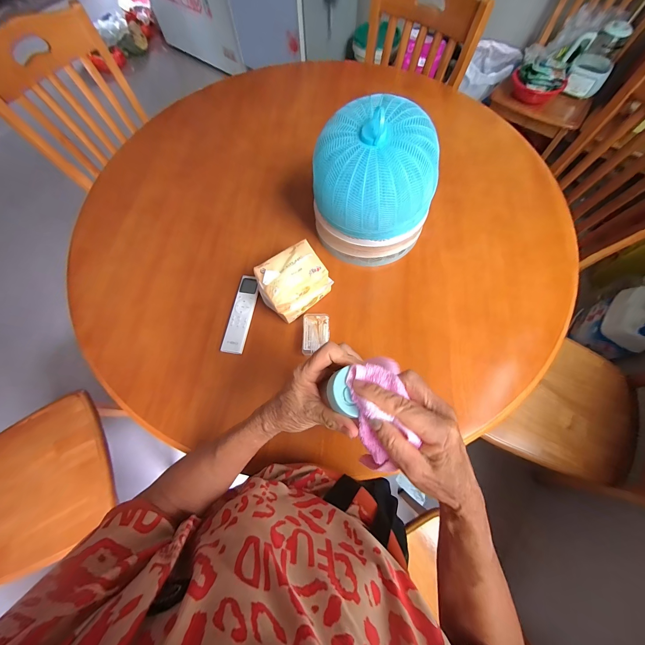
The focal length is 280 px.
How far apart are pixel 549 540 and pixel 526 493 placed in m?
0.16

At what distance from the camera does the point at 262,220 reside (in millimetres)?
689

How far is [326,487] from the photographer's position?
1.289ft

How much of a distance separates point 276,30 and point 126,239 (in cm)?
210.5

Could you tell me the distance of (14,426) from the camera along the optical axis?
821mm

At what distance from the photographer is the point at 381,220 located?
0.49 m

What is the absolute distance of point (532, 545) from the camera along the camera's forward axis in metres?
1.13

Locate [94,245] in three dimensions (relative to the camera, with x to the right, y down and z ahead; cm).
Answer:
(-57.6, -19.5, 69.8)

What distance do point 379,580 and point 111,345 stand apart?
62.5cm

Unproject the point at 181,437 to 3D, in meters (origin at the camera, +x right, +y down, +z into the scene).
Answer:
(-0.268, 0.217, 0.523)

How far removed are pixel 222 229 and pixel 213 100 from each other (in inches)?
19.72

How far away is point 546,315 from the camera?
57.0 centimetres

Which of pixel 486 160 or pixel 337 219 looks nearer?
pixel 337 219

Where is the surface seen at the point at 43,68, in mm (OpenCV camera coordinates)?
(-858, -782, 848)

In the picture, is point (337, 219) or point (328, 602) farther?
point (337, 219)

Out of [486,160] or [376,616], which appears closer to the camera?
[376,616]

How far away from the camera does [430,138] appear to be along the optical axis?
46.2 centimetres

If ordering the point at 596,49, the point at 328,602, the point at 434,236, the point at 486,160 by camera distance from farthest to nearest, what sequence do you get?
the point at 596,49
the point at 486,160
the point at 434,236
the point at 328,602

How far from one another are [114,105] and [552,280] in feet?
5.02

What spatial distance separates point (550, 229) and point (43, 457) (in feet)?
4.86

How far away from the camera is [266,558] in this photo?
0.23m

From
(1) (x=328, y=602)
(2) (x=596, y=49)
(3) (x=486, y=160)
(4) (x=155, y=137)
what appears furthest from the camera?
(2) (x=596, y=49)

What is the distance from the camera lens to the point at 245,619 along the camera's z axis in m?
0.19
